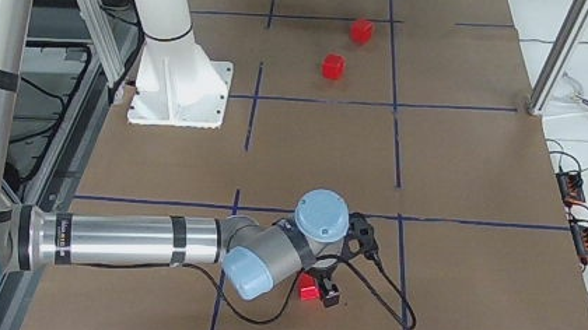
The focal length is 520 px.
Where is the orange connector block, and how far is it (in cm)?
(570, 181), 138.7 cm
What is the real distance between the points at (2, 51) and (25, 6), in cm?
5.7
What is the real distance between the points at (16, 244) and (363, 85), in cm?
108.2
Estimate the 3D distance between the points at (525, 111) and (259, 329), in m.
0.965
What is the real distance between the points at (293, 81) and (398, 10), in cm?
50.1
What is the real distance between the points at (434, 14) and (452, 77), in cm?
32.1
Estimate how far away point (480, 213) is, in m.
1.251
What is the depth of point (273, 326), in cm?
107.7
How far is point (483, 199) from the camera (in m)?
1.274
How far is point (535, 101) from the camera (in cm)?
142.5
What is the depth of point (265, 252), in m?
0.719
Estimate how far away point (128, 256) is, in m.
0.777
